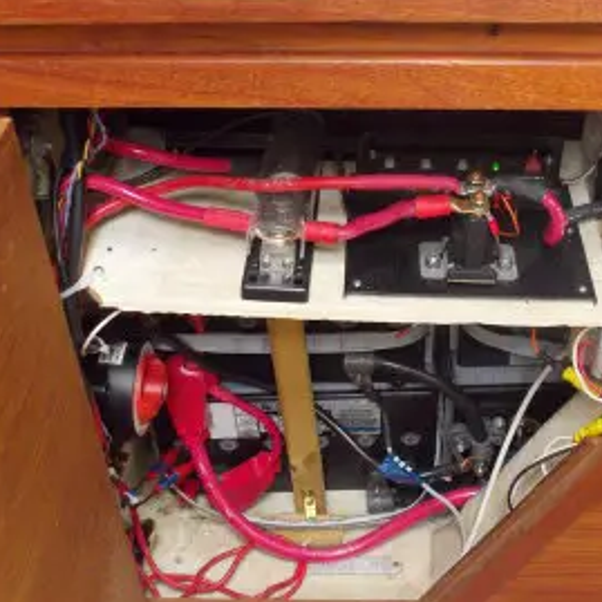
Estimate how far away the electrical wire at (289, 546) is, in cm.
90.0
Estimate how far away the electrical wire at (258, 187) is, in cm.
82.5
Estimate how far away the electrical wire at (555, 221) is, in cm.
82.2
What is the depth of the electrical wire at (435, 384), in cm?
106.0
